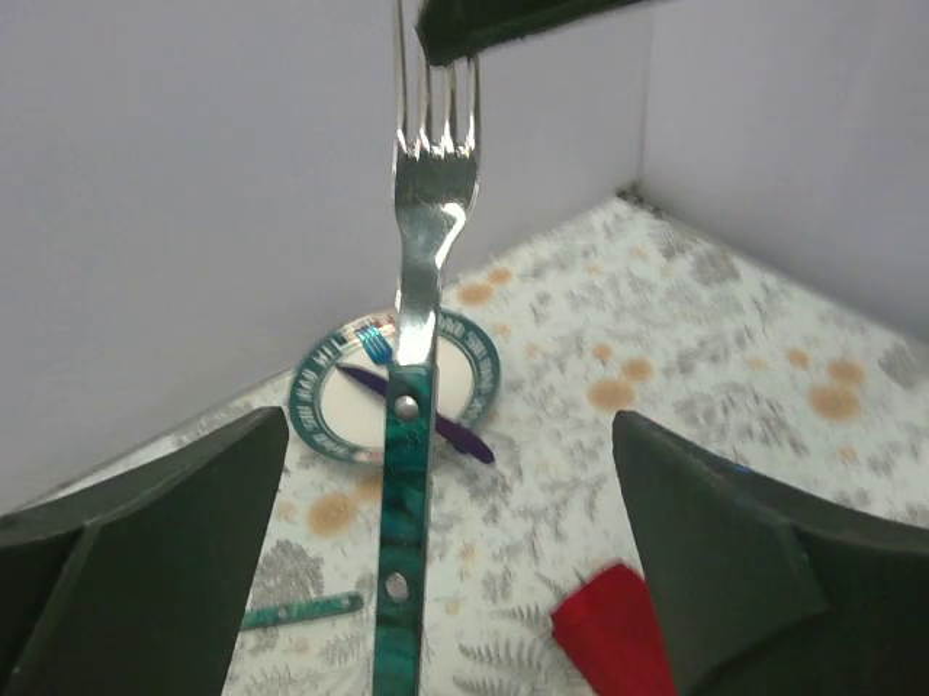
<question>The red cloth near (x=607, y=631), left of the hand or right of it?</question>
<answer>right</answer>
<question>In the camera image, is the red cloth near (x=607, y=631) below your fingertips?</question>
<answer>yes</answer>
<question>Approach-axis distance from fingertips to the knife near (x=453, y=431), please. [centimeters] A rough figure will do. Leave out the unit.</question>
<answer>16</answer>
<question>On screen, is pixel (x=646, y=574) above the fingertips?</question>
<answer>no</answer>
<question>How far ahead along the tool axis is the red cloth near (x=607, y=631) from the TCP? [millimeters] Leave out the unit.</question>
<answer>6</answer>
